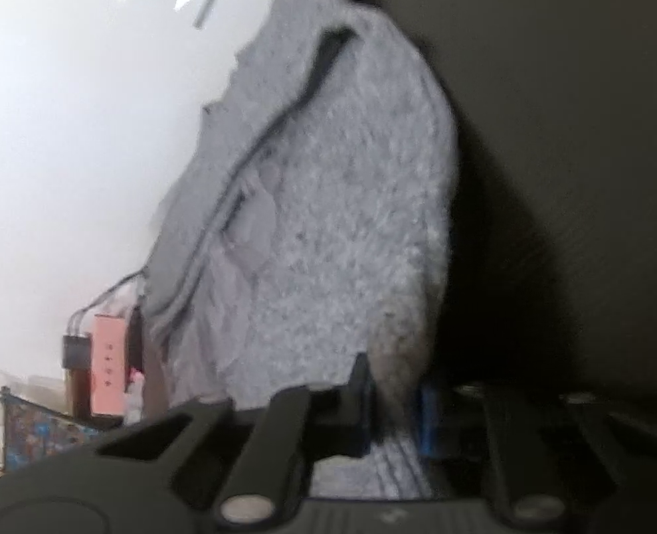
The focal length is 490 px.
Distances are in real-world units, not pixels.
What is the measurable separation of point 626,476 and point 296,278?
7.69 inches

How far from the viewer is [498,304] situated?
0.14m

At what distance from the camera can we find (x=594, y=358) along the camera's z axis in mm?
105

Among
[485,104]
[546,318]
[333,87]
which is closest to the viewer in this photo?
[546,318]

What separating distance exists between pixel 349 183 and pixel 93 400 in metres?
0.68

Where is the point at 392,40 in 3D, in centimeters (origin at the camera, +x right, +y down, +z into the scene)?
(2.6, -10.1, 20.1)

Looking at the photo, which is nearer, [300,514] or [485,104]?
[300,514]

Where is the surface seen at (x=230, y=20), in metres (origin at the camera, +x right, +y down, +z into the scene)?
(-0.109, -0.254, 0.461)

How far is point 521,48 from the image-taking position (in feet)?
0.47

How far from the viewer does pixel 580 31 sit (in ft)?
0.40

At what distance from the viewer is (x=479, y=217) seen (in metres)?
0.15

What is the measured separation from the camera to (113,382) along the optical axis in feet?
2.42

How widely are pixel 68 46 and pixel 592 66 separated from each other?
526 mm

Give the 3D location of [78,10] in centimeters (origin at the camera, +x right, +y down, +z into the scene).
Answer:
(-27.5, -26.3, 41.7)

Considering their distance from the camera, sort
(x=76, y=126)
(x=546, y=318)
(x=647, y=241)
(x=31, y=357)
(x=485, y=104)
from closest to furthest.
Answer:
(x=647, y=241), (x=546, y=318), (x=485, y=104), (x=76, y=126), (x=31, y=357)

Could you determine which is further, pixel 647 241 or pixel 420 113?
pixel 420 113

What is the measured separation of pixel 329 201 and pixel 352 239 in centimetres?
3.2

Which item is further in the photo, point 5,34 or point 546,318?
point 5,34

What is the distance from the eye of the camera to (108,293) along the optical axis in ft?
2.53

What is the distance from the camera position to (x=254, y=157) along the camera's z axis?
0.31 metres

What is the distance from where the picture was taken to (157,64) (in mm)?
489

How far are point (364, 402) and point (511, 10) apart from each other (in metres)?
0.14

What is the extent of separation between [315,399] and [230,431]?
0.02 m
